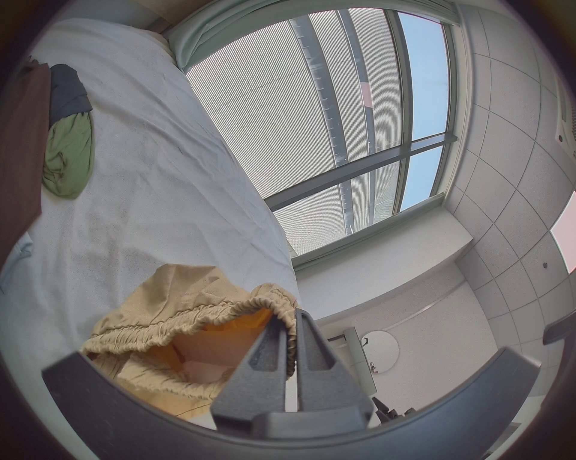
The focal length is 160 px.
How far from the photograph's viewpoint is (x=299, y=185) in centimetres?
150.9

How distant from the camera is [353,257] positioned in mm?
2065

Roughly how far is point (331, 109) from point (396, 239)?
1.893 m

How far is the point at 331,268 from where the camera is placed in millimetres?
2092

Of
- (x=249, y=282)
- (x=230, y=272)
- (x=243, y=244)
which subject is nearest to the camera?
(x=230, y=272)

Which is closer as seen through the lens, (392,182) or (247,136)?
(247,136)

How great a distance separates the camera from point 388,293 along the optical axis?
5.732 feet

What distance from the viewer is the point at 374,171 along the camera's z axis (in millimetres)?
1480

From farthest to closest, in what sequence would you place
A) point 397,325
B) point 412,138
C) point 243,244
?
point 397,325
point 412,138
point 243,244

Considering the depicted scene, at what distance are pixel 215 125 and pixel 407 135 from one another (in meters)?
1.829

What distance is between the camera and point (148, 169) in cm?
27.3

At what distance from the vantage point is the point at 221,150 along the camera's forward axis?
795mm

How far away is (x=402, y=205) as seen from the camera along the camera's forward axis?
203.8cm

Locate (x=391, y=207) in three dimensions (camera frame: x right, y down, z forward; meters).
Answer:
(1.512, -0.334, 2.015)

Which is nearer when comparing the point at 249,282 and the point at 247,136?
the point at 249,282

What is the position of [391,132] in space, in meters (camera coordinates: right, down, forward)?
(1.056, -1.008, 1.246)

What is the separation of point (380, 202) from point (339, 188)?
765 millimetres

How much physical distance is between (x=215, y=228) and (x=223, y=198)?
0.180 m

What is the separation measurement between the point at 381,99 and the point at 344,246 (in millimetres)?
1774

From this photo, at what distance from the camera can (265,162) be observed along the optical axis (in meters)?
1.261

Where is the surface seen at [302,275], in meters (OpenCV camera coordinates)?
(0.209, 0.645, 2.162)

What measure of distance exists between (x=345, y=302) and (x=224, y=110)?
230.9 centimetres

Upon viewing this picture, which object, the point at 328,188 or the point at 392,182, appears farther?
the point at 392,182
